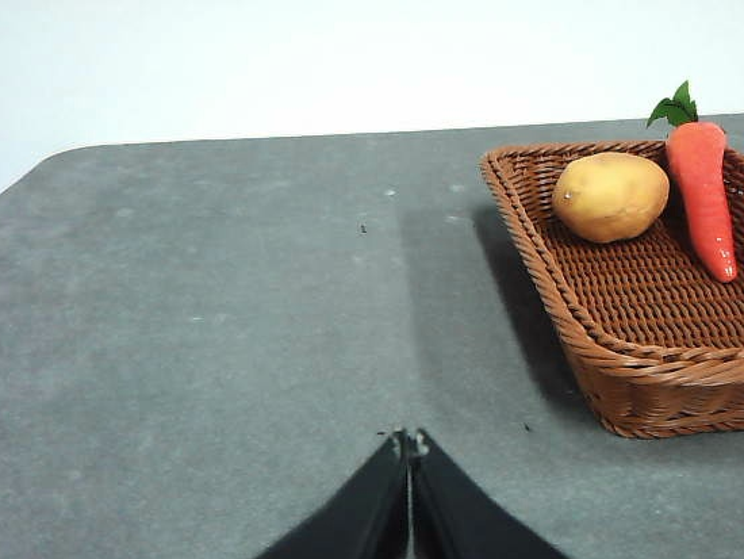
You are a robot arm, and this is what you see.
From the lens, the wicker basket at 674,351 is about 24.4 centimetres away.
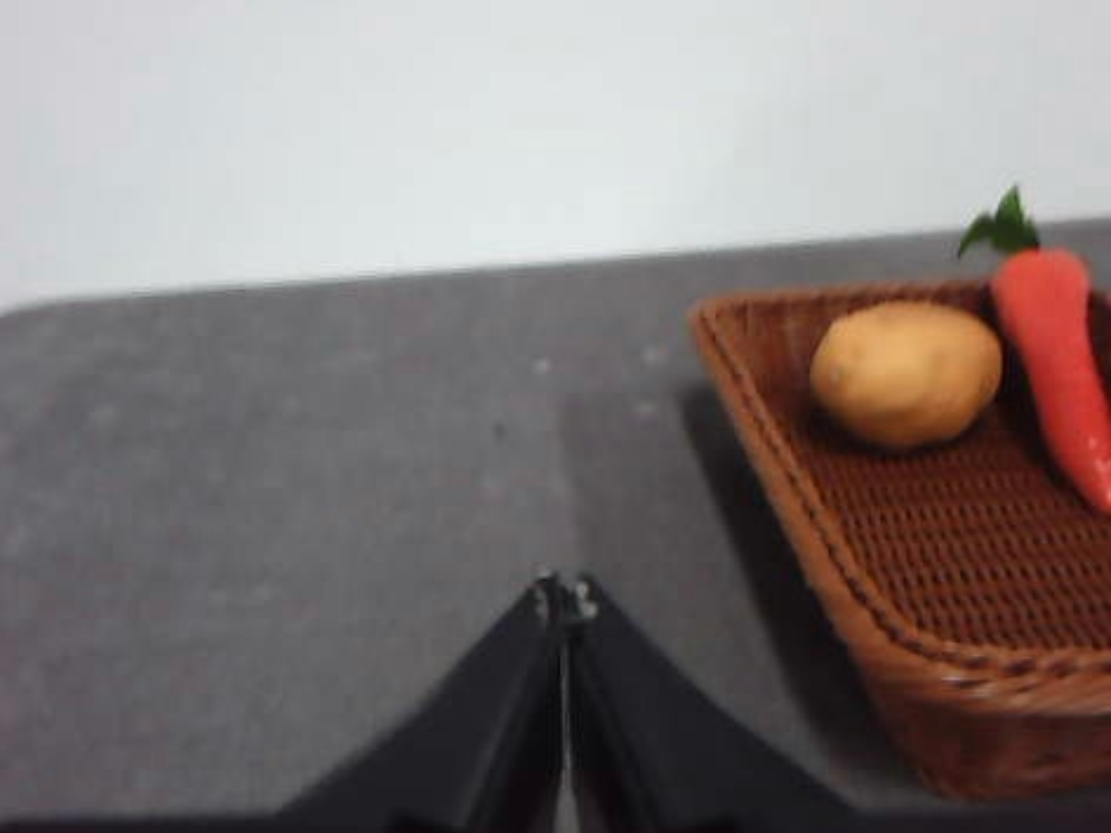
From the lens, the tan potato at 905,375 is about 43.0 centimetres away.
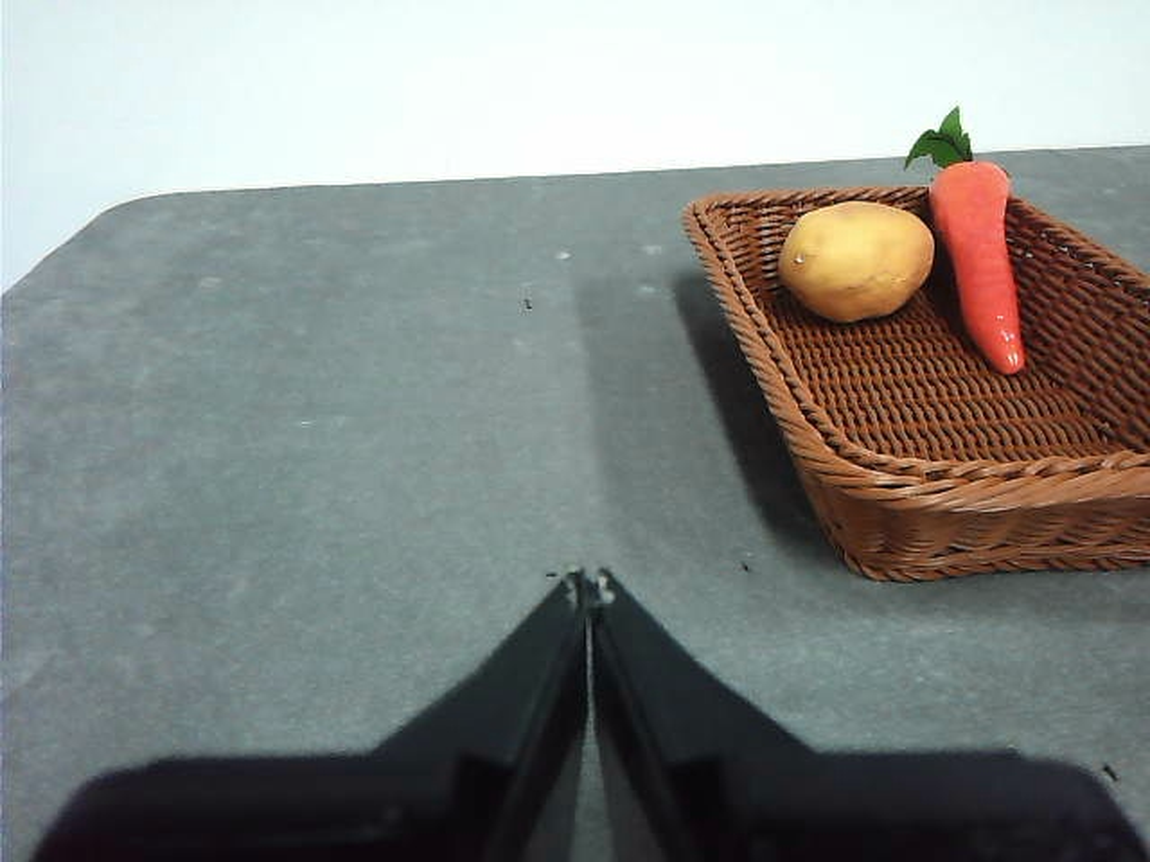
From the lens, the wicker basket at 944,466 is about 24.3 centimetres away.
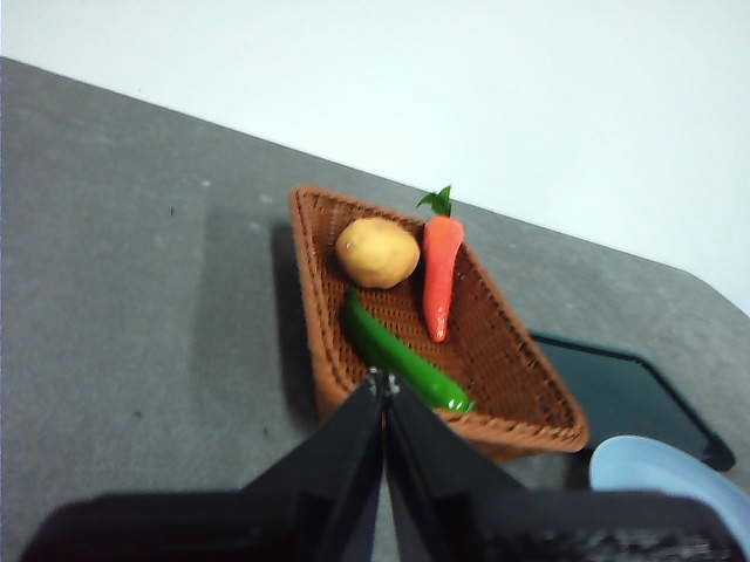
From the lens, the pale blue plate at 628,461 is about 44.1 centimetres away.
